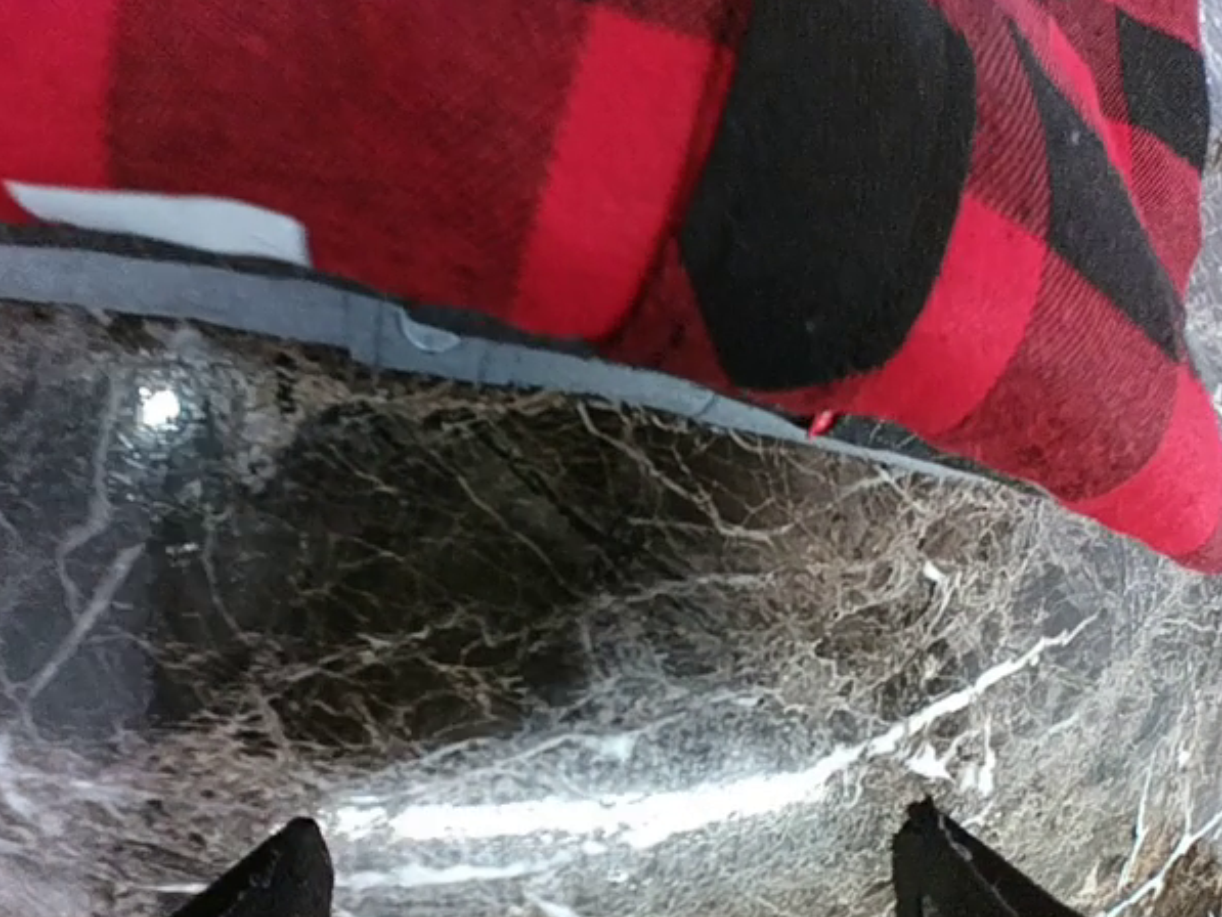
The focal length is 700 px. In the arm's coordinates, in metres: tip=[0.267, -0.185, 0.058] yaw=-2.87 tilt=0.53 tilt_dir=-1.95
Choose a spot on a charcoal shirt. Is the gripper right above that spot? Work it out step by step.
Charcoal shirt: pixel (271, 320)
Going straight down, the gripper lands at: (535, 747)
Error right in the picture ≈ -0.051 m
Error up in the picture ≈ 0.087 m
Picture right, in the arm's axes = (cos(yaw), sin(yaw)) = (cos(-2.87), sin(-2.87)) = (-0.963, -0.268)
Picture up, in the arm's axes = (-sin(yaw), cos(yaw)) = (0.268, -0.963)
Move = error right × picture right + error up × picture up = -0.051 × (-0.963, -0.268) + 0.087 × (0.268, -0.963) = (0.072, -0.070) m
New position = tip + move = (0.267, -0.185) + (0.072, -0.070) = (0.339, -0.255) m
Length of the move = √(0.072² + (-0.070)²) = 0.100 m
Lined up (within 0.02 m)? 0.100 ≥ 0.02, so no
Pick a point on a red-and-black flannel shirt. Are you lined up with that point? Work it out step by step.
Red-and-black flannel shirt: pixel (471, 160)
Going straight down, the gripper lands at: (535, 747)
Error right in the picture ≈ -0.024 m
Error up in the picture ≈ 0.079 m
Picture right, in the arm's axes = (cos(yaw), sin(yaw)) = (cos(-2.87), sin(-2.87)) = (-0.963, -0.268)
Picture up, in the arm's axes = (-sin(yaw), cos(yaw)) = (0.268, -0.963)
Move = error right × picture right + error up × picture up = -0.024 × (-0.963, -0.268) + 0.079 × (0.268, -0.963) = (0.044, -0.070) m
New position = tip + move = (0.267, -0.185) + (0.044, -0.070) = (0.311, -0.255) m
Length of the move = √(0.044² + (-0.070)²) = 0.083 m
Lined up (within 0.02 m)? 0.083 ≥ 0.02, so no
